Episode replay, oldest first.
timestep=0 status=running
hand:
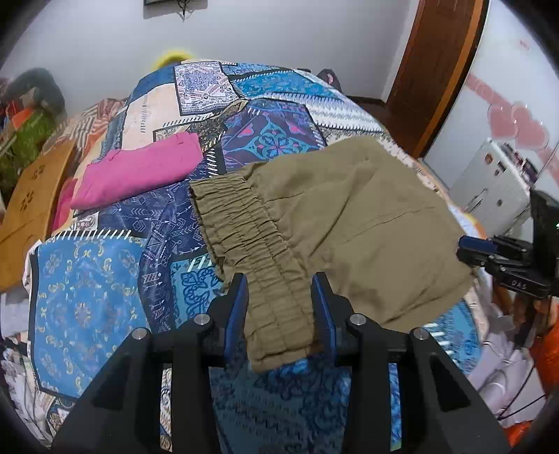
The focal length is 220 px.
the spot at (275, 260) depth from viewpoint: 16.0 cm
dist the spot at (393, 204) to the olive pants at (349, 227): 8.4 cm
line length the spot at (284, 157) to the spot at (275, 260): 14.7 cm
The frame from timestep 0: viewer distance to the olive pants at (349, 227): 20.5 cm
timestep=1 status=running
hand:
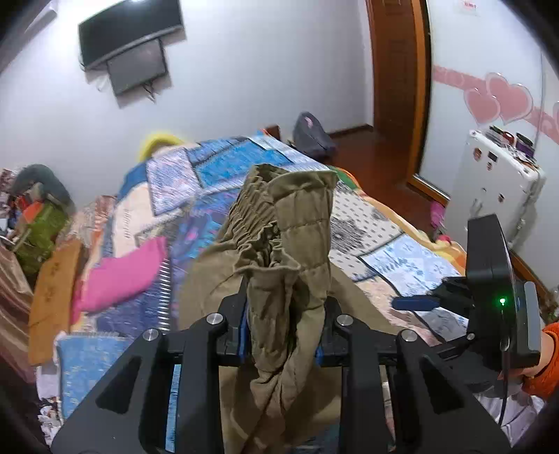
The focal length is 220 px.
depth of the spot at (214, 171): 62.0 cm
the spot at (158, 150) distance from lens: 132.8 cm
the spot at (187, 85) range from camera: 118.2 cm
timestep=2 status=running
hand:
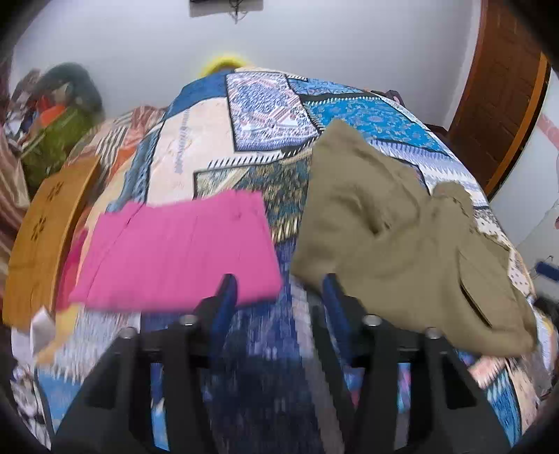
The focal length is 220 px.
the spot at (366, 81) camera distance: 123.6 cm
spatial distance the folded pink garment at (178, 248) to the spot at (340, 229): 17.0 cm
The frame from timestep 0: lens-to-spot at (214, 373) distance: 12.4 cm
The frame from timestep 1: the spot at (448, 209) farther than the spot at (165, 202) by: 21.1 cm
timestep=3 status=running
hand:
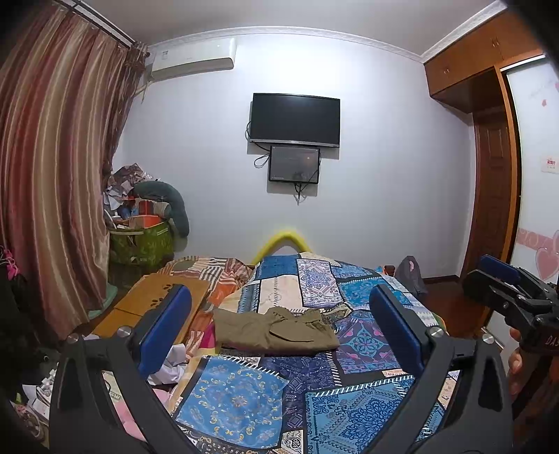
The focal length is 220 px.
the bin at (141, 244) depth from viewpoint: 137.3 cm
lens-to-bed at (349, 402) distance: 28.3 cm
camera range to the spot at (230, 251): 186.3 cm
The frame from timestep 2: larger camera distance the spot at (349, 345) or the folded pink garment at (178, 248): The folded pink garment at (178, 248)
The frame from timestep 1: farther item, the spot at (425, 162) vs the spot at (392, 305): The spot at (425, 162)
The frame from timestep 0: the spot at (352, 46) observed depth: 135.4 cm
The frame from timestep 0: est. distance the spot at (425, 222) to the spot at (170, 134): 53.9 cm
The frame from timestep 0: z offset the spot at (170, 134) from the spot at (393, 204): 19.7 cm
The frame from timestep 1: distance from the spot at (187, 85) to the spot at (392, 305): 164.7 cm
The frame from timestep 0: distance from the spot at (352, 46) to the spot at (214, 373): 222.0 cm
